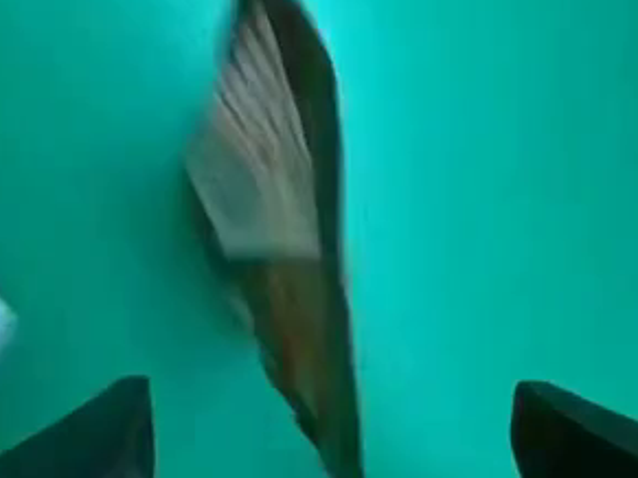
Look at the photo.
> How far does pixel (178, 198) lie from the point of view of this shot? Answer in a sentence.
From where the picture was taken, pixel (178, 198) is about 208mm away.
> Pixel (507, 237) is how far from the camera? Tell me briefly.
From the viewpoint of this photo, pixel (507, 237) is 234mm away.
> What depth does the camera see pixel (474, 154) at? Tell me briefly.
The camera sees pixel (474, 154) at a depth of 229mm.
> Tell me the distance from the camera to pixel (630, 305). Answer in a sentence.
As far as I can tell, pixel (630, 305) is 246mm from the camera.
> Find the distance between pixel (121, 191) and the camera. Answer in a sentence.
As far as I can tell, pixel (121, 191) is 204mm from the camera.
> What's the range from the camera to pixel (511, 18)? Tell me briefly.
Pixel (511, 18) lies at roughly 228mm from the camera.
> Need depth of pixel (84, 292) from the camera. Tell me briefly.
Pixel (84, 292) is at a depth of 203mm.
